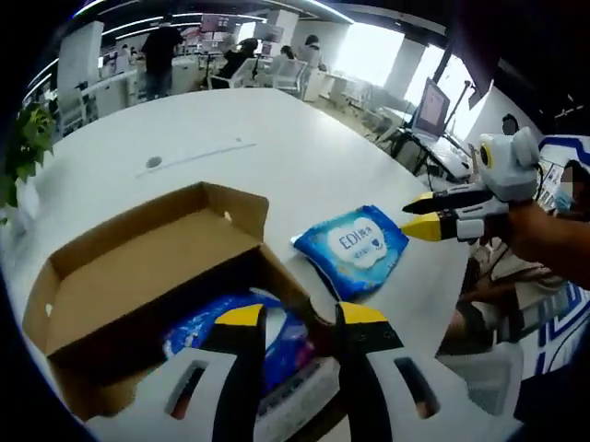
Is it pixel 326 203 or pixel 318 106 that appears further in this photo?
pixel 318 106

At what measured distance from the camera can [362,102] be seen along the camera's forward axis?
367.4cm

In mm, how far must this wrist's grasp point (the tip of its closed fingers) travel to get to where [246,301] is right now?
68

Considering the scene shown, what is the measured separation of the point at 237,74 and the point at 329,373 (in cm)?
264.5

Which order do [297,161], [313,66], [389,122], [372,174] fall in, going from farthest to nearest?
[313,66]
[389,122]
[372,174]
[297,161]

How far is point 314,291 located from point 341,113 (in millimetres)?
4240

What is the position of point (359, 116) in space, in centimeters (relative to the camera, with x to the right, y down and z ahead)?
(128.8, -229.6, 378.3)

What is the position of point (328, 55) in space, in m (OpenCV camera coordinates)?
(0.665, -4.137, 3.595)

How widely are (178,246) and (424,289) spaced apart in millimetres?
381

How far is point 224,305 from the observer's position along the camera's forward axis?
15.2 cm

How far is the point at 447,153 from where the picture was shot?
0.68m

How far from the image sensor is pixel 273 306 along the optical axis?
0.566 feet

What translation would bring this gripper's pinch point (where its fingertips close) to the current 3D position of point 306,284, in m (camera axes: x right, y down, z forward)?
(0.008, 0.036, 0.121)

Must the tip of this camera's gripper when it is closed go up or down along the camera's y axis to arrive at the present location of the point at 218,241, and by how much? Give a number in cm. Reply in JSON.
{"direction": "up", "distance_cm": 2.9}

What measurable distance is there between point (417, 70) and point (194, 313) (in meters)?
5.13

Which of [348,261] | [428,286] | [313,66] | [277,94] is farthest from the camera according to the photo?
[313,66]

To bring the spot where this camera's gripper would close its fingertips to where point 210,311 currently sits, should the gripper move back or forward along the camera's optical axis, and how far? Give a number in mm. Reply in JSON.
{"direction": "forward", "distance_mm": 20}

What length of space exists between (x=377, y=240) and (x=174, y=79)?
3.05 metres

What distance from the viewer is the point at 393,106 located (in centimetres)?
343.7

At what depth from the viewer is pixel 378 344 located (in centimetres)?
7.2

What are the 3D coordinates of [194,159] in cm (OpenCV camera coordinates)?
(-22.7, -12.5, 35.0)

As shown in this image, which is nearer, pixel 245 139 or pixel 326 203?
pixel 326 203

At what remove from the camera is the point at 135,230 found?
19.2cm

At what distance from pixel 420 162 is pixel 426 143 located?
1.25m

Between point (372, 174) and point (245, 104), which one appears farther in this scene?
point (245, 104)

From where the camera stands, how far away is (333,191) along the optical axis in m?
0.39

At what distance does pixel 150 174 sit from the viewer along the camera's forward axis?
0.959ft
